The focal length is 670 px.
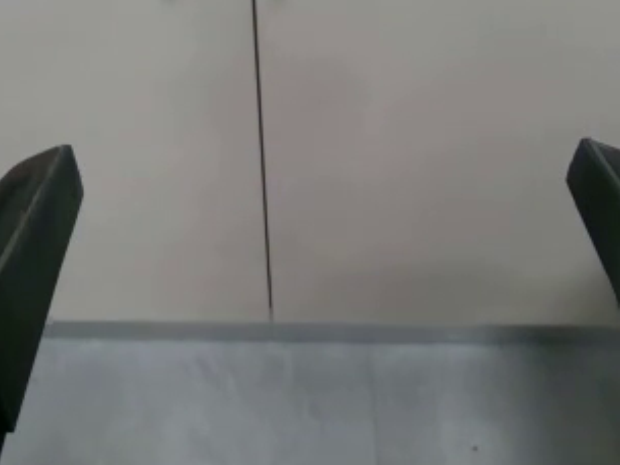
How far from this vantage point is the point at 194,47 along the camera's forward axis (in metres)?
0.496

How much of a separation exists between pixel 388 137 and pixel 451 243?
157mm

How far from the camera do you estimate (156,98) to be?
0.529 meters

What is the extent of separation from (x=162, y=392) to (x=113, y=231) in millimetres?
272

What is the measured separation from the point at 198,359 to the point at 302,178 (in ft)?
1.157

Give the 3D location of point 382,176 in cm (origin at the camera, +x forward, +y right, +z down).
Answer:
(60.5, 6.5, -5.1)

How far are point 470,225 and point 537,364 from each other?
0.995 ft

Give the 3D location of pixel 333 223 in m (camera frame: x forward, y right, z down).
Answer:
(0.649, 0.022, -0.010)

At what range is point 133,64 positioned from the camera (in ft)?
1.652

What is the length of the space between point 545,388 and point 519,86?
1.494 ft

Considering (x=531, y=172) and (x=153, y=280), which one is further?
(x=153, y=280)

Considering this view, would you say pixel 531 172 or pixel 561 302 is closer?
pixel 531 172

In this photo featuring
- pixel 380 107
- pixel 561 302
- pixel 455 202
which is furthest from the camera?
pixel 561 302

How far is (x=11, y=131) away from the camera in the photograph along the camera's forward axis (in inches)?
21.37

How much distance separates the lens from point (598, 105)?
1.815ft

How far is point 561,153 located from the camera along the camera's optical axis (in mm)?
591

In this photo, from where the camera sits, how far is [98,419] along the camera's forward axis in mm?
802

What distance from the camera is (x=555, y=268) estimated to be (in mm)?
708

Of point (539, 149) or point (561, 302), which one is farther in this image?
point (561, 302)

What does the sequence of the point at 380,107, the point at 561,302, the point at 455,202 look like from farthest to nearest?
the point at 561,302 → the point at 455,202 → the point at 380,107

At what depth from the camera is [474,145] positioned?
1.909ft

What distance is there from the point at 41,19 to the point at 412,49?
0.279m

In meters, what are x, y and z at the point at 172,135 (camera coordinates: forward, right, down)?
(0.557, -0.117, -0.083)
